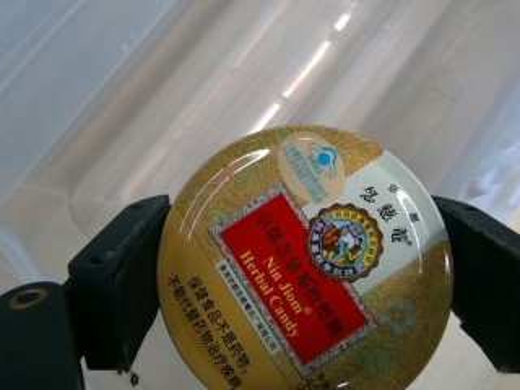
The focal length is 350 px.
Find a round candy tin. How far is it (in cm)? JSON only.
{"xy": [306, 280], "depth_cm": 7.8}
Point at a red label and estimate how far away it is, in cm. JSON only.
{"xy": [317, 316], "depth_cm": 7.8}
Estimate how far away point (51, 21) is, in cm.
26.3
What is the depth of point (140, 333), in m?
0.077
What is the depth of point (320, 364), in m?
0.077
